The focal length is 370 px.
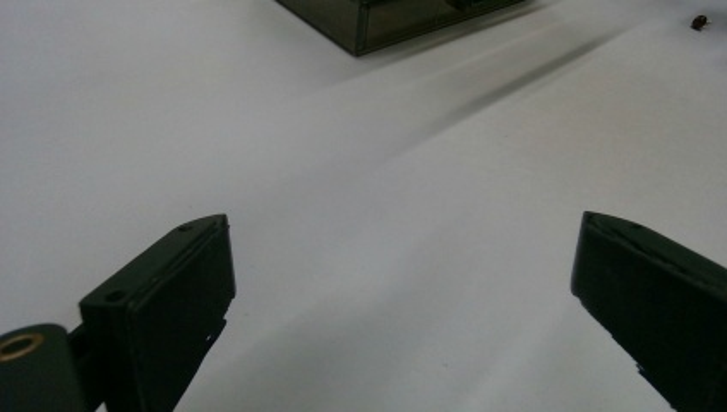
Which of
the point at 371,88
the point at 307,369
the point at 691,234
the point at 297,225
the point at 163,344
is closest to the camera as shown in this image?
the point at 163,344

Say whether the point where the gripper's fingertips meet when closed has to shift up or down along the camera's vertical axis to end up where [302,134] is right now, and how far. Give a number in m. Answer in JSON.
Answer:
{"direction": "up", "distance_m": 0.046}

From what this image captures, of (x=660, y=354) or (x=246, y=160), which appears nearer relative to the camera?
(x=660, y=354)

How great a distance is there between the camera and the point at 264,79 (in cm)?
22.9

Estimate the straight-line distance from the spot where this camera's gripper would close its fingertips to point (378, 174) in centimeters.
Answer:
7.6

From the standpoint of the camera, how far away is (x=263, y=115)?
20.6 cm

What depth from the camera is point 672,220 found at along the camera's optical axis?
18.7 centimetres

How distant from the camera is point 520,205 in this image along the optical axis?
7.18 inches

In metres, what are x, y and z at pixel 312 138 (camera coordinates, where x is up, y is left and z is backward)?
(0.036, 0.027, -0.199)

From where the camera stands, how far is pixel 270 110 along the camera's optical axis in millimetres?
210

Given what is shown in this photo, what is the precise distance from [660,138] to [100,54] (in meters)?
0.35

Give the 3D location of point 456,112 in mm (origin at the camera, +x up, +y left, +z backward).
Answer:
(58, -57, -228)

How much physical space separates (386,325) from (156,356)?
0.09 metres

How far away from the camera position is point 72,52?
227mm

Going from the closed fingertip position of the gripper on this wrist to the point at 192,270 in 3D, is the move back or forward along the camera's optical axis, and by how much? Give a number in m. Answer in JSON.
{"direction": "back", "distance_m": 0.041}

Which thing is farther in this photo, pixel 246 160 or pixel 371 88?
pixel 371 88

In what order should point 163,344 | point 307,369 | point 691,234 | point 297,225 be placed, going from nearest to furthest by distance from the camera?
point 163,344 → point 307,369 → point 297,225 → point 691,234

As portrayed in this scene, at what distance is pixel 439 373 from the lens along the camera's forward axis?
12.7cm

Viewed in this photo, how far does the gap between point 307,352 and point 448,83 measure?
0.19 meters

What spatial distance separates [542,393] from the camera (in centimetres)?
12.6

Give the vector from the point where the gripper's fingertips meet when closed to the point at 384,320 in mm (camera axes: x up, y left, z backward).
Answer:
(-35, 2, -24)

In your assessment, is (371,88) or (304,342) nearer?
(304,342)

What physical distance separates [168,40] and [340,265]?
205mm

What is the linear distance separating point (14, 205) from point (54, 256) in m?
0.04

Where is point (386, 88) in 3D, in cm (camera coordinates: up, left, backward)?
(7.5, -1.5, -23.7)

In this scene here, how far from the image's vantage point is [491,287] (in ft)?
0.49
